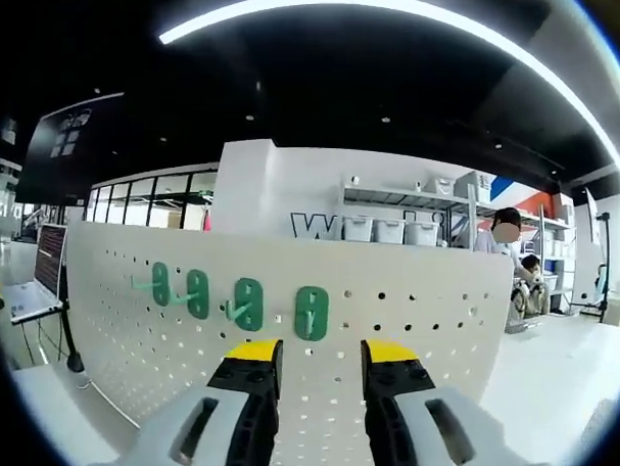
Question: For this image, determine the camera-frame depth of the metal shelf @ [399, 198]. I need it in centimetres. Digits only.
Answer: 233.5

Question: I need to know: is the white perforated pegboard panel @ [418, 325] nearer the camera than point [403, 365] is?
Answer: nope

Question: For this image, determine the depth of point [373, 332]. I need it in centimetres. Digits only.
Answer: 15.0

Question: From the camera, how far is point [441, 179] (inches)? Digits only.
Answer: 84.2

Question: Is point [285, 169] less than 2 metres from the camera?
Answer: nope

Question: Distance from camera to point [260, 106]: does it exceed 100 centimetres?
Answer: yep

